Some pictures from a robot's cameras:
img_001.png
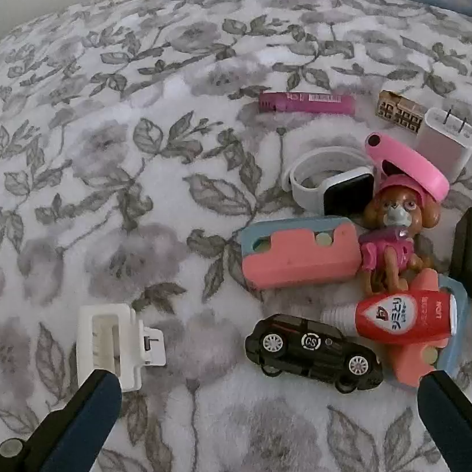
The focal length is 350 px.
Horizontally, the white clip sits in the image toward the left.
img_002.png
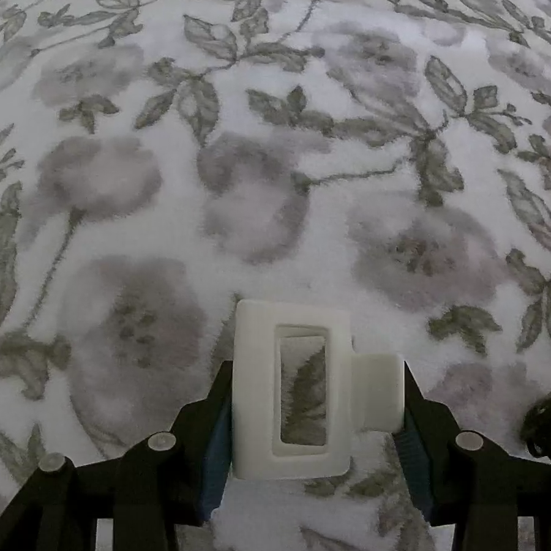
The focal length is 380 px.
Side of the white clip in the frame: right.
